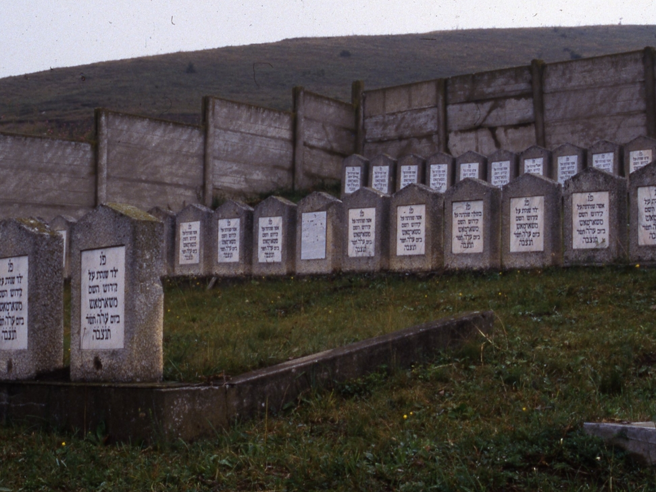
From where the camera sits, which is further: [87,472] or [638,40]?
[638,40]

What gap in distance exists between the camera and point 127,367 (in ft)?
18.4

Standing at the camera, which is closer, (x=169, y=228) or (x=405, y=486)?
(x=405, y=486)

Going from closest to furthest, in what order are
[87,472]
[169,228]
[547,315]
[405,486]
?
[405,486] < [87,472] < [547,315] < [169,228]

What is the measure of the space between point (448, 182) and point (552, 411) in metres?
14.4

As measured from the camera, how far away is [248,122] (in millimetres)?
20021

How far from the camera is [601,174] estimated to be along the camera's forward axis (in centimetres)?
961

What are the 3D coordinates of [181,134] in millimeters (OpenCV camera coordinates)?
(-3178, -2423, 18701)

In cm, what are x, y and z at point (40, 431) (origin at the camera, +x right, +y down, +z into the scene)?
(-182, 118, 549)

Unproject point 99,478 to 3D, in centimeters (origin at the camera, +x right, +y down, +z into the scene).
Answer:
(-114, 117, 432)

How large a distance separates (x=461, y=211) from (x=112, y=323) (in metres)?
5.74

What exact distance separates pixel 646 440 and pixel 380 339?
2730 millimetres

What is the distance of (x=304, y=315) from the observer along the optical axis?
871cm

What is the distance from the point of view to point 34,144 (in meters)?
16.8

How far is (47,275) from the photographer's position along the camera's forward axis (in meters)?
6.32

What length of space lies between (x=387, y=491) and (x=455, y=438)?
25.2 inches

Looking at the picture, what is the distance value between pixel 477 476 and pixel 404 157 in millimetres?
16447

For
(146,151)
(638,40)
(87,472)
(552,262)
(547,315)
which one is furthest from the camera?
(638,40)

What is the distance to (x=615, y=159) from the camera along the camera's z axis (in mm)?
16916

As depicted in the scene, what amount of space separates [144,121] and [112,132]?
2.63 feet

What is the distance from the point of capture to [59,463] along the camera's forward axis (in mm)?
4608

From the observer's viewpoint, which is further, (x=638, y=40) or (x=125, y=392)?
(x=638, y=40)

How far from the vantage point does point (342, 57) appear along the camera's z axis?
221ft
